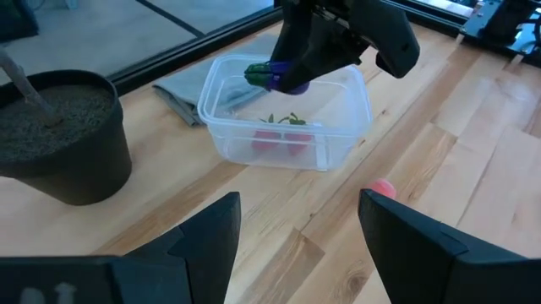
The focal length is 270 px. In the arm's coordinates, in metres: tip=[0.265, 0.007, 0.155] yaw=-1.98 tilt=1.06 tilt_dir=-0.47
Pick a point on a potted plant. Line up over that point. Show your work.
Potted plant: pixel (64, 154)
Going straight down, the gripper lands at: (264, 303)
Offset right in the picture ≈ -0.172 m
Offset up in the picture ≈ 0.087 m
Picture right, in the arm's axes = (cos(yaw), sin(yaw)) = (cos(-1.98), sin(-1.98)) = (-0.398, -0.917)
Picture up, in the arm's axes = (-sin(yaw), cos(yaw)) = (0.917, -0.398)
Move = offset right · picture right + offset up · picture up = -0.172 · (-0.398, -0.917) + 0.087 · (0.917, -0.398) = (0.148, 0.123) m
Goal = tip + move = (0.265, 0.007) + (0.148, 0.123) = (0.413, 0.130) m
Distance to move = √(0.148² + 0.123²) = 0.192 m
Already lined up (within 0.02 m)? 0.192 ≥ 0.02, so no
